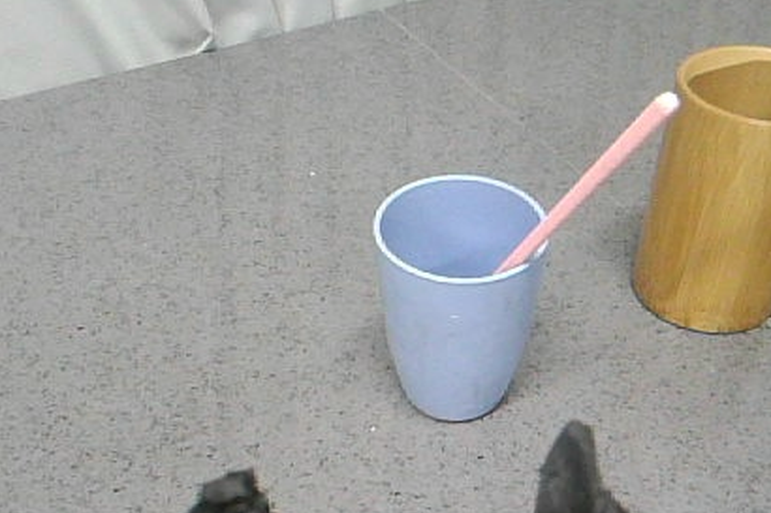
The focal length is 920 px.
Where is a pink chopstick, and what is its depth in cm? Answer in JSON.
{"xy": [587, 179], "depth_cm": 34.2}
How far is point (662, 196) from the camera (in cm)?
48.1
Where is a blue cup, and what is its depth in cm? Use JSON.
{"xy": [459, 292], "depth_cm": 38.4}
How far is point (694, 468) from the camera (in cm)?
44.3
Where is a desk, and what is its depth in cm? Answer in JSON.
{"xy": [100, 295], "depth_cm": 53.6}
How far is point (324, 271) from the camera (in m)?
0.55
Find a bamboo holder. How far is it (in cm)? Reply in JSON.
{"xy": [736, 183], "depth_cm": 44.4}
